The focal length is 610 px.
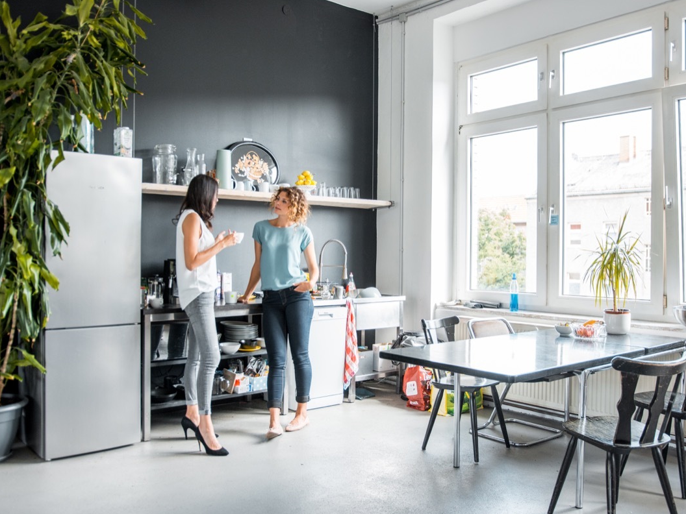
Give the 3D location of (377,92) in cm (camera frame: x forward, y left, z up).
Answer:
(603, -33, 162)

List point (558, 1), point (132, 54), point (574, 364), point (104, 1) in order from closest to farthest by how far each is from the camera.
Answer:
point (574, 364), point (104, 1), point (132, 54), point (558, 1)

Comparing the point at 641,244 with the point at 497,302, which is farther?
the point at 497,302

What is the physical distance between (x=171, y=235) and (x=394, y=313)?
202 cm

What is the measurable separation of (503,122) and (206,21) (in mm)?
2582

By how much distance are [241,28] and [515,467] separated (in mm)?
3892

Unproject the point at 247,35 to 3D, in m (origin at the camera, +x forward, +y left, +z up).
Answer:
(5.07, 0.79, 1.84)

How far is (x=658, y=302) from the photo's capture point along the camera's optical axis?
168 inches

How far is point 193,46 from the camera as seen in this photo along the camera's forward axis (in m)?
4.76

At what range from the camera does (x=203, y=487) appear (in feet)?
10.3

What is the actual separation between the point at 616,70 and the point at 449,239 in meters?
1.93

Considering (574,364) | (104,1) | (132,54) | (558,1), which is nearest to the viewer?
(574,364)

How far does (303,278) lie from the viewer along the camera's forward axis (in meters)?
4.12

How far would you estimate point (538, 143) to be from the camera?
5.00 metres

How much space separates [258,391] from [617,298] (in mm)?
2693

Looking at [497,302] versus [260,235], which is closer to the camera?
[260,235]

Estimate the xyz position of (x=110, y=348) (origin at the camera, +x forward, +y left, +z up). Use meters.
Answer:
(3.68, 1.40, -0.55)

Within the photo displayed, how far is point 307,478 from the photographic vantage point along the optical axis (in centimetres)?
326

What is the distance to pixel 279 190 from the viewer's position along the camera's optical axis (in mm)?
4084

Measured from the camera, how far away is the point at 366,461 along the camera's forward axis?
11.7ft

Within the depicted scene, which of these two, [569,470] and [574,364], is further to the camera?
[569,470]

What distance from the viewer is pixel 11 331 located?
11.2ft

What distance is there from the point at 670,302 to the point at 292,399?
2741 millimetres
